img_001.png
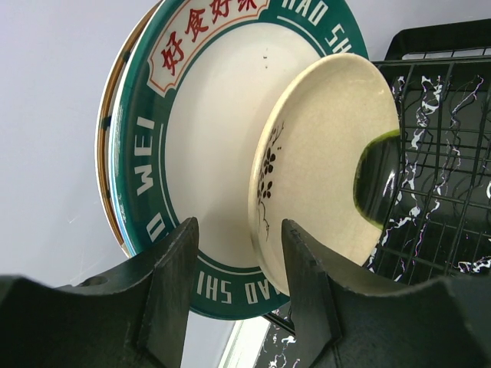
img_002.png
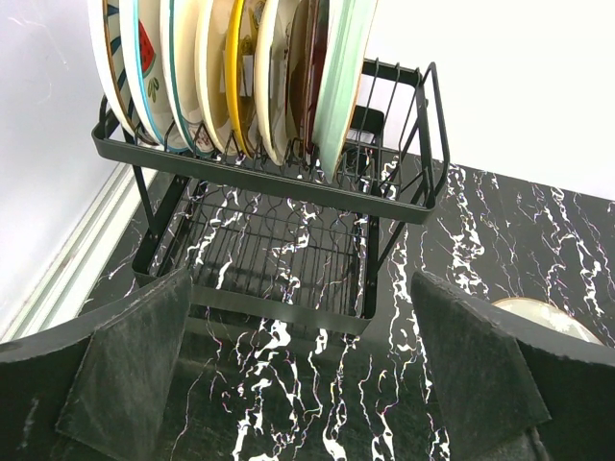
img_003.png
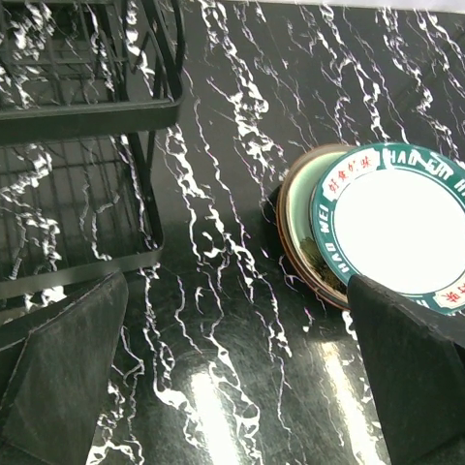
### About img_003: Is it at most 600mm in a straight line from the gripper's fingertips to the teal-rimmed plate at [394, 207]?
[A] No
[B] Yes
B

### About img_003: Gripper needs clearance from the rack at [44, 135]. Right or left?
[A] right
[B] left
A

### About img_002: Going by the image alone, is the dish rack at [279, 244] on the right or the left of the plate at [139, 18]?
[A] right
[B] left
A

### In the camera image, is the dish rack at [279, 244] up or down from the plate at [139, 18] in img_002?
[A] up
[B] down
B

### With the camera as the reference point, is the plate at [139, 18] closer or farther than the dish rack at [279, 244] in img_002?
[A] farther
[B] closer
B

